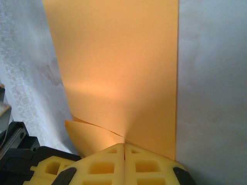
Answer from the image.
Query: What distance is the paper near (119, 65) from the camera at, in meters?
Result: It's about 0.076 meters away.
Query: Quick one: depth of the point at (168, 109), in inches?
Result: The point at (168, 109) sits about 2.5 inches away.
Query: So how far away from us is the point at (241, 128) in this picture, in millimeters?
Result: 46 millimeters.
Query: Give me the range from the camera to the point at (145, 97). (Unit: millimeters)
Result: Somewhere near 70 millimeters.
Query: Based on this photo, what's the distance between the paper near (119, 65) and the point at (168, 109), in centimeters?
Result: The distance is about 3.2 centimeters.
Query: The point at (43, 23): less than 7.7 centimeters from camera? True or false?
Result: False.
